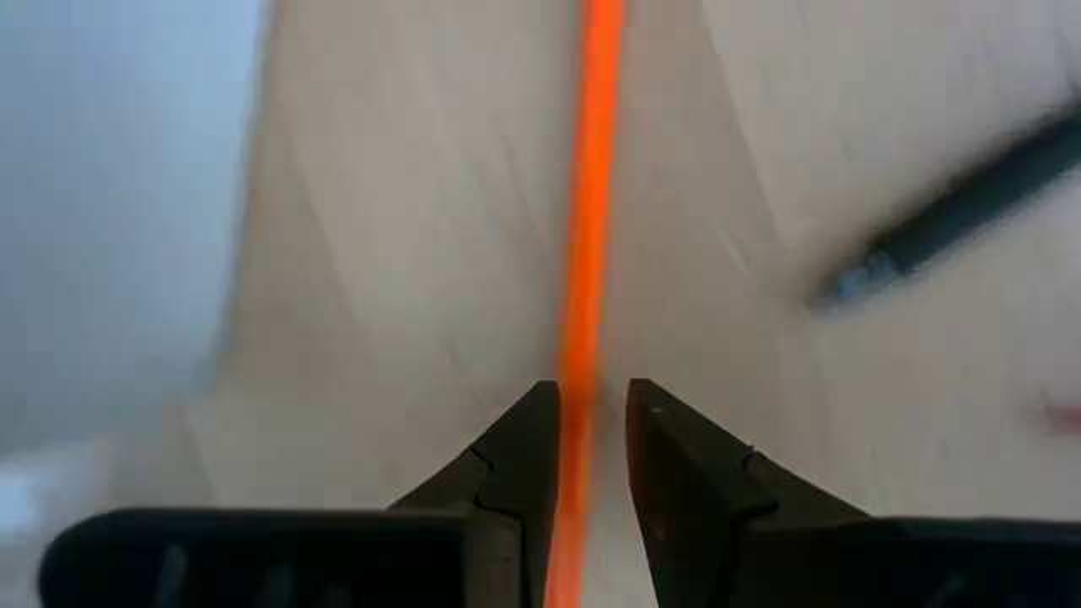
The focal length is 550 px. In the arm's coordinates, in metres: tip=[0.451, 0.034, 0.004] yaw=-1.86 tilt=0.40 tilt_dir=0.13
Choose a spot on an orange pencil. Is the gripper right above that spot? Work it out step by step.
Orange pencil: pixel (592, 203)
Where the gripper would land: (598, 399)
Gap right in the picture ≈ -0.001 m
Gap up in the picture ≈ 0.041 m
Picture right, in the arm's axes = (cos(yaw), sin(yaw)) = (cos(-1.86), sin(-1.86)) = (-0.285, -0.958)
Picture up, in the arm's axes = (-sin(yaw), cos(yaw)) = (0.958, -0.285)
Move = gap right × picture right + gap up × picture up = -0.001 × (-0.285, -0.958) + 0.041 × (0.958, -0.285) = (0.040, -0.011) m
Target = tip + move = (0.451, 0.034) + (0.040, -0.011) = (0.491, 0.023) m
Distance to move = √(0.040² + (-0.011)²) = 0.041 m
Lined up (within 0.02 m)? 0.041 ≥ 0.02, so no
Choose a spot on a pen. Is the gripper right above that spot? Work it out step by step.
Pen: pixel (946, 210)
Where the gripper would land: (598, 399)
Gap right in the picture ≈ 0.066 m
Gap up in the picture ≈ 0.037 m
Picture right, in the arm's axes = (cos(yaw), sin(yaw)) = (cos(-1.86), sin(-1.86)) = (-0.285, -0.958)
Picture up, in the arm's axes = (-sin(yaw), cos(yaw)) = (0.958, -0.285)
Move = gap right × picture right + gap up × picture up = 0.066 × (-0.285, -0.958) + 0.037 × (0.958, -0.285) = (0.017, -0.074) m
Target = tip + move = (0.451, 0.034) + (0.017, -0.074) = (0.468, -0.040) m
Distance to move = √(0.017² + (-0.074)²) = 0.076 m
Lined up (within 0.02 m)? 0.076 ≥ 0.02, so no
